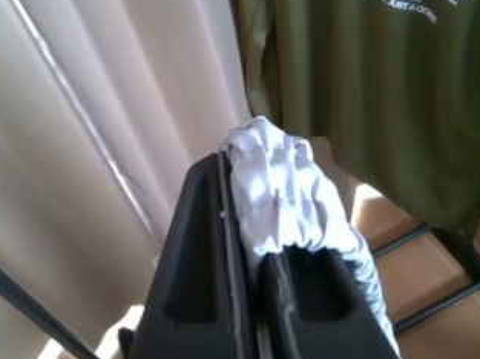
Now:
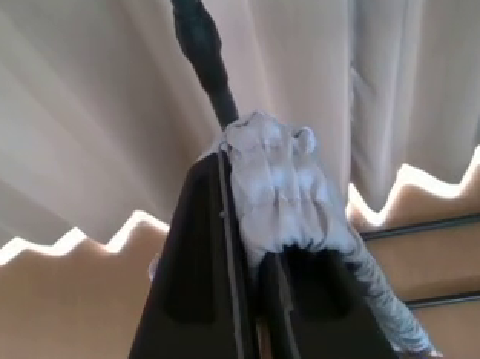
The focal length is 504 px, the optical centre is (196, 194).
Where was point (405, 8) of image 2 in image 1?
[141, 116]
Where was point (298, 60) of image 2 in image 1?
[66, 182]
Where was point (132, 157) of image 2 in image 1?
out of view
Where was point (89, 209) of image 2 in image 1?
out of view
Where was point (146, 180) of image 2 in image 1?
out of view
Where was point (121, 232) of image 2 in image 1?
out of view
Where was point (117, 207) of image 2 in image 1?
out of view
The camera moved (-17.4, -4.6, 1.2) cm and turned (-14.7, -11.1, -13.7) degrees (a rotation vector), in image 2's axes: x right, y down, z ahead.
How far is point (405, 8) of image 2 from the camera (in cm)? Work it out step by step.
Match in image 1: (141, 116)
Lens distortion: small
Corrected for the turn = (141, 116) rotated by (14.7, 11.1, 13.7) degrees = (276, -24)
Shift in x = 276 - 405 = -129 px
Pixels from centre = 276 - 196 = 80 px
Depth = (focal length × move right - pixels from centre × move ahead) / shift = (504 × (-17.4) - 80 × 1.2) / (-129) = (-8769.6 - 96) / (-129) = -8865.6 / (-129) = 68.7 cm
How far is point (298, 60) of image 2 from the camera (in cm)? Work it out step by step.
Match in image 1: (66, 182)
Lens distortion: small
Corrected for the turn = (66, 182) rotated by (14.7, 11.1, 13.7) degrees = (185, 32)
Shift in x = 185 - 298 = -113 px
Pixels from centre = 185 - 196 = -11 px
Depth = (focal length × move right - pixels from centre × move ahead) / shift = (504 × (-17.4) - (-11) × 1.2) / (-113) = (-8769.6 - (-13.2)) / (-113) = -8756.4 / (-113) = 77.5 cm
